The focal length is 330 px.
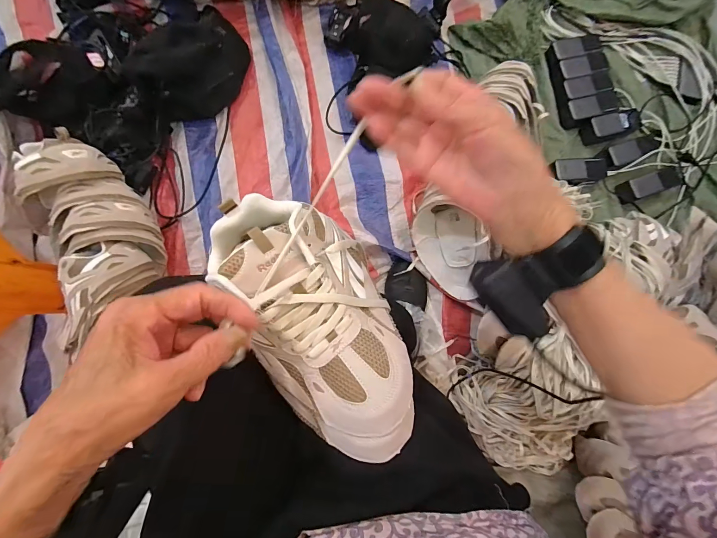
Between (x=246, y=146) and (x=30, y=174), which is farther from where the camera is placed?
(x=246, y=146)

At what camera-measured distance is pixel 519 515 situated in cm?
33.3

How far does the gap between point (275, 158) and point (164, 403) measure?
69.0 cm

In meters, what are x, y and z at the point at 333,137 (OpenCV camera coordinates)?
(-0.061, -0.323, 0.809)

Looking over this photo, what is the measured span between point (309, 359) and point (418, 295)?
0.483m

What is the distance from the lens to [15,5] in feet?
2.588

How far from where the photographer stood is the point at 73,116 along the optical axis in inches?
26.83

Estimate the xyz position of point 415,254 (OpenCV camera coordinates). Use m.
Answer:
(0.130, -0.033, 0.746)

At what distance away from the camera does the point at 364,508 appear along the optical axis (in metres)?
0.309

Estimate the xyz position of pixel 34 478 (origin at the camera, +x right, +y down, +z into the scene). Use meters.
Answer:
(-0.164, 0.106, 0.166)

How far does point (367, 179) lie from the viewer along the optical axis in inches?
30.93

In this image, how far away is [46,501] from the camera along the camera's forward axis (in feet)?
0.558

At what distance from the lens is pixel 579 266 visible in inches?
9.14

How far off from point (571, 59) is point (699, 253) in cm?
52.8

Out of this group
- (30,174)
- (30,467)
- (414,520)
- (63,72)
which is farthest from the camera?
(63,72)

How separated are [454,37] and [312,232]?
81.3 centimetres

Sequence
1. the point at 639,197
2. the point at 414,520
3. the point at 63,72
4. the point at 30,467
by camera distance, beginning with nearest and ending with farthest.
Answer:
1. the point at 30,467
2. the point at 414,520
3. the point at 63,72
4. the point at 639,197

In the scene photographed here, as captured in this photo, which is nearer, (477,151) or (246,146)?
(477,151)

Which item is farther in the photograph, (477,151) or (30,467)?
(477,151)

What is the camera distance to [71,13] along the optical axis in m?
0.731

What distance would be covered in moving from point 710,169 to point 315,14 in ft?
3.486

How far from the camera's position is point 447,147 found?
26.9 centimetres

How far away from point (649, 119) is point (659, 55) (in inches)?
7.61
